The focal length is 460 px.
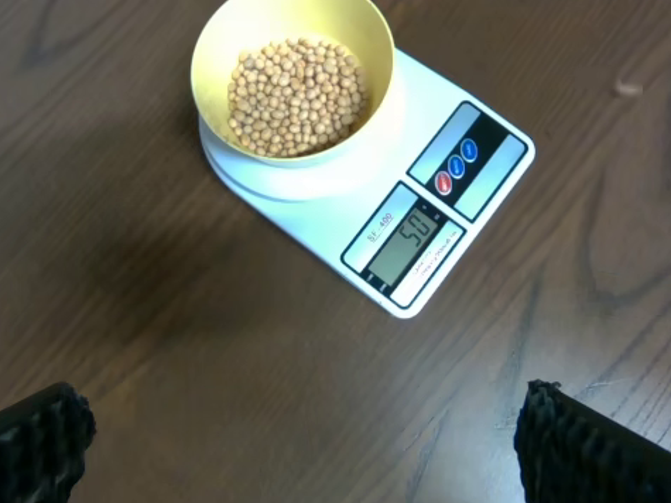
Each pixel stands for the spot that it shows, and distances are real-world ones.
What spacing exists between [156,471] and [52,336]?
12.2 centimetres

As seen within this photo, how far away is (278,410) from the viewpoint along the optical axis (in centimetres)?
30.1

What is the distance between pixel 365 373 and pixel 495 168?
161 mm

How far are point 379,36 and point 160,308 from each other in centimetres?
23.0

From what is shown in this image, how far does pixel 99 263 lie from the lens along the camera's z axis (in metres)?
0.329

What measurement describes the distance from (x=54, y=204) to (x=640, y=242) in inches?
16.60

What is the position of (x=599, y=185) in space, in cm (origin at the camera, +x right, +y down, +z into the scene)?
(18.0, -4.5, 32.4)

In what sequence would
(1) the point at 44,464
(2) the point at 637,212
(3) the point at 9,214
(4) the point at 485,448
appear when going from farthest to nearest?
(3) the point at 9,214, (2) the point at 637,212, (4) the point at 485,448, (1) the point at 44,464

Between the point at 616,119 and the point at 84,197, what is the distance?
39.5 cm

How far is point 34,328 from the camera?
321 millimetres

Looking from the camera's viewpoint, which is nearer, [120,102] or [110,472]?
[110,472]

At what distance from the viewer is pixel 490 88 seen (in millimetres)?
343

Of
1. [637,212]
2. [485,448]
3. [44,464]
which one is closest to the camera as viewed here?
[44,464]

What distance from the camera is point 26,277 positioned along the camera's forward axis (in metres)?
0.330

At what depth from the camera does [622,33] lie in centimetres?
34.7

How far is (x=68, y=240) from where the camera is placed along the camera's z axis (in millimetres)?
334

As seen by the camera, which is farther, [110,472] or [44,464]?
[110,472]

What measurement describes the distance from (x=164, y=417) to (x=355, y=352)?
13.7 cm

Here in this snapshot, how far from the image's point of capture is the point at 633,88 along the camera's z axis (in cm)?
33.8

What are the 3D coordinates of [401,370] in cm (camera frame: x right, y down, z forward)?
(4.3, 7.8, 30.3)

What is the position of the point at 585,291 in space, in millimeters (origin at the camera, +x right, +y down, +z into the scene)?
(163, 26, 309)

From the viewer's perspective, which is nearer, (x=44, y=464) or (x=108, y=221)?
(x=44, y=464)

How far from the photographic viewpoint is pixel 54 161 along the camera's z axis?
0.350 metres
